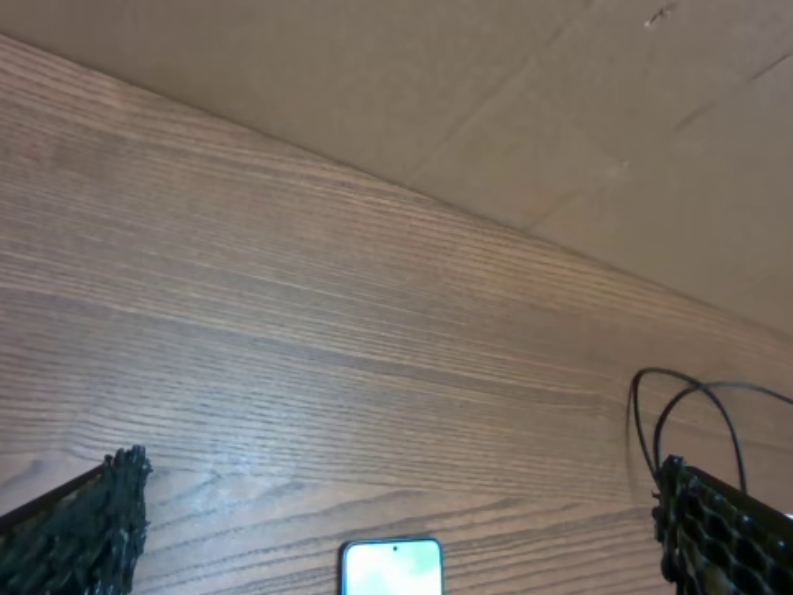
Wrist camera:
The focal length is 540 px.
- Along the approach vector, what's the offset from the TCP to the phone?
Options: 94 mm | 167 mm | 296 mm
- 167 mm
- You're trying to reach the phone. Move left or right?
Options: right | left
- left
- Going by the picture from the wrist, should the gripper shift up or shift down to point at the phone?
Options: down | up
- down
